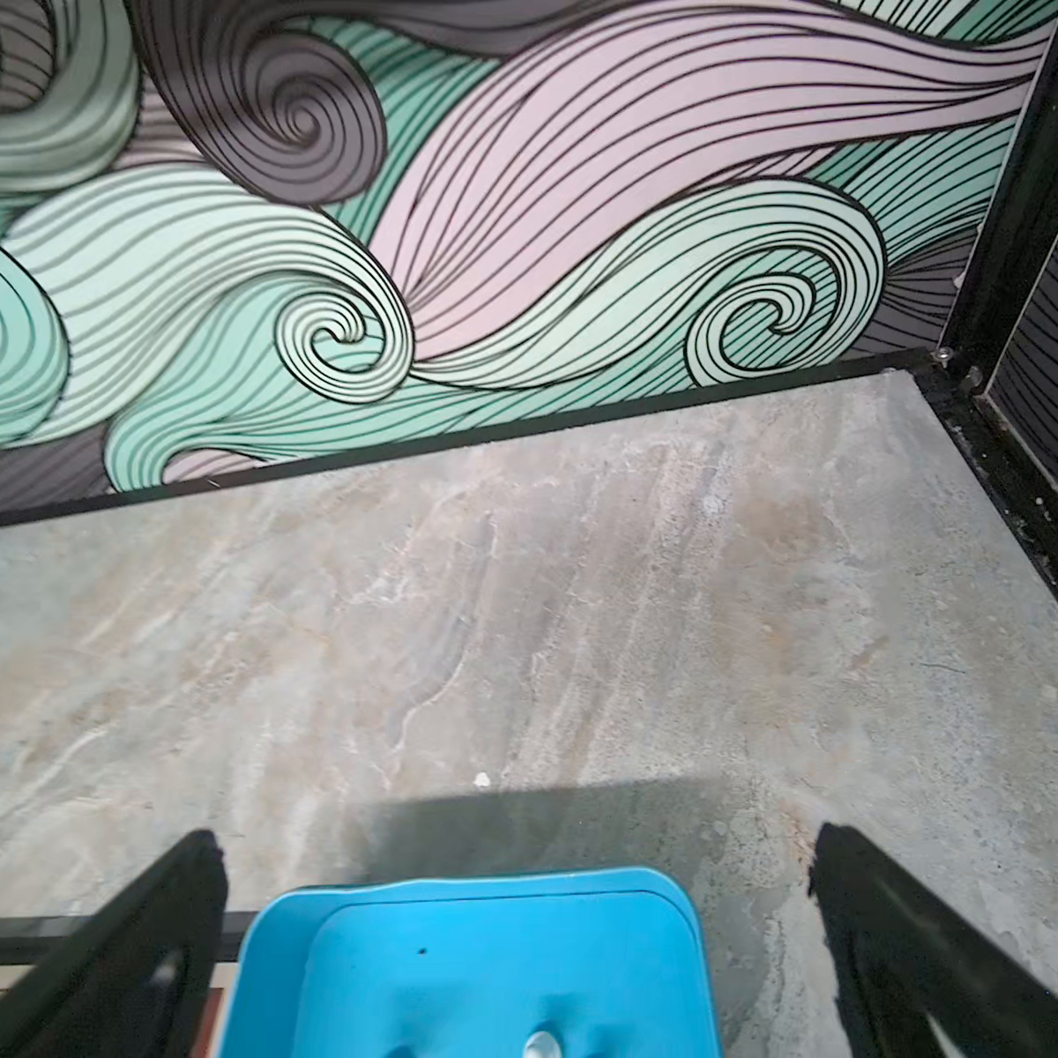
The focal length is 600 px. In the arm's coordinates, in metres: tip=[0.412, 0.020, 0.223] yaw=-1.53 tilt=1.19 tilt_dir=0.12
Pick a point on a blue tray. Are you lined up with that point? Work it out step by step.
Blue tray: pixel (413, 967)
Going straight down, the gripper lands at: (606, 997)
Error right in the image ≈ -0.088 m
Error up in the image ≈ 0.013 m
Image right, in the arm's axes = (cos(yaw), sin(yaw)) = (cos(-1.53), sin(-1.53)) = (0.041, -0.999)
Image up, in the arm's axes = (-sin(yaw), cos(yaw)) = (0.999, 0.041)
Move = error right × image right + error up × image up = -0.088 × (0.041, -0.999) + 0.013 × (0.999, 0.041) = (0.009, 0.088) m
Target = tip + move = (0.412, 0.020) + (0.009, 0.088) = (0.421, 0.108) m
Distance to move = √(0.009² + 0.088²) = 0.088 m
Lined up (within 0.02 m)? 0.088 ≥ 0.02, so no
